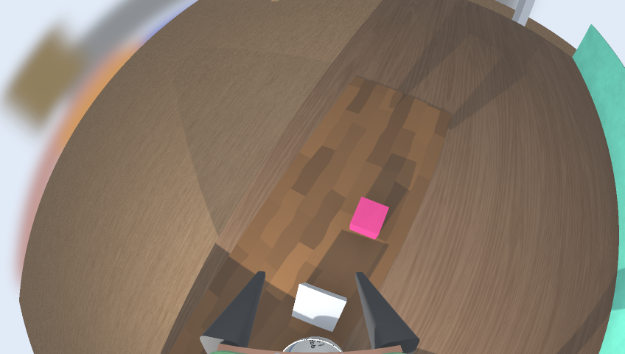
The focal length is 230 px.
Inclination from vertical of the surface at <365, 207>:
90°
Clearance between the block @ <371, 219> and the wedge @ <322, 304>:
0.09 meters
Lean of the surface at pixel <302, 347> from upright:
90°
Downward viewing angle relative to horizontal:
64°
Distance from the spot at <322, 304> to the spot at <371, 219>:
0.12 meters
